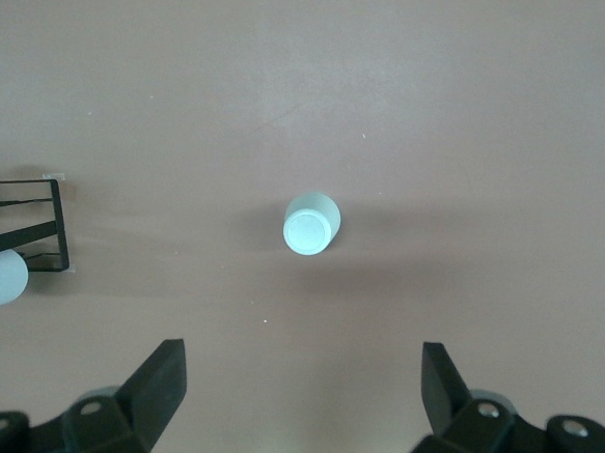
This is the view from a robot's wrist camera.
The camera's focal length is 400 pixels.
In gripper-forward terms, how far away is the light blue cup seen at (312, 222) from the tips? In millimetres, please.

That'd be 307 mm.

